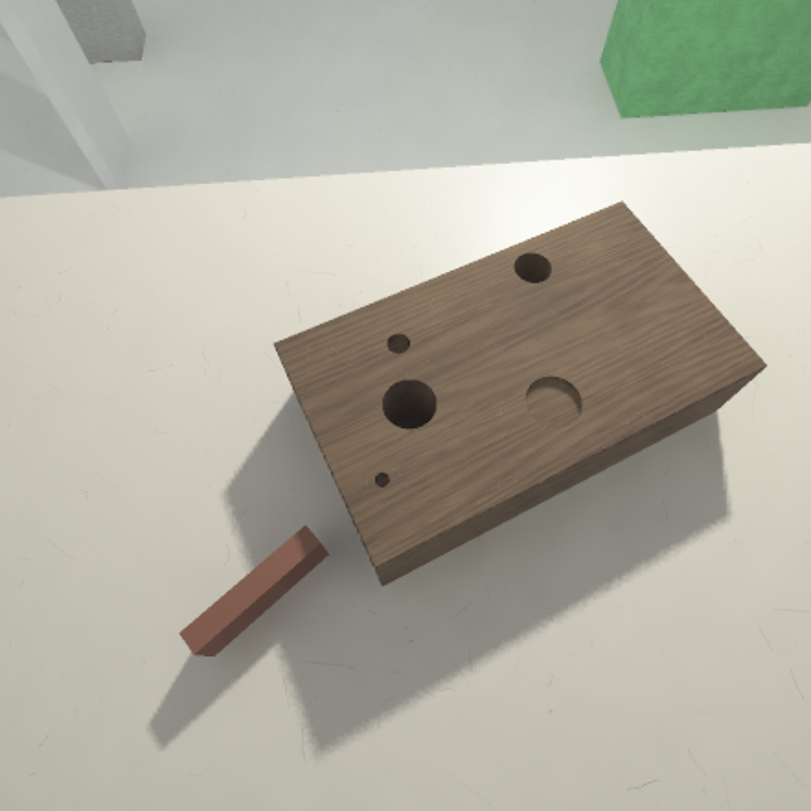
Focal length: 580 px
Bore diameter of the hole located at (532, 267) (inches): 0.7
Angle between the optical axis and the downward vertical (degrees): 24
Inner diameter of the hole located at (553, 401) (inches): 0.9
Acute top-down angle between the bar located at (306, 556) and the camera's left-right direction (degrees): 42
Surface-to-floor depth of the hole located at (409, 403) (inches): 1.6
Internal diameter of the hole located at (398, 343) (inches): 0.4
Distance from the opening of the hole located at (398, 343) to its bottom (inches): 0.2
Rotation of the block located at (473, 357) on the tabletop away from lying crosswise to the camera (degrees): 26
